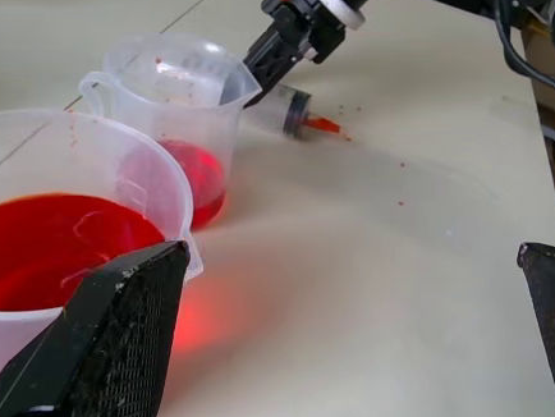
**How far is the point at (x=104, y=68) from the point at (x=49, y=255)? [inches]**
4.5

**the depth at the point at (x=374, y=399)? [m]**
0.249

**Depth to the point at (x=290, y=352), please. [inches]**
10.2

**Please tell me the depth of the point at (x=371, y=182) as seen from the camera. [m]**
0.381

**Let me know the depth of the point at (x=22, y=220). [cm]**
21.1

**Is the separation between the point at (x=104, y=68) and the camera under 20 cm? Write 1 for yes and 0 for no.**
0

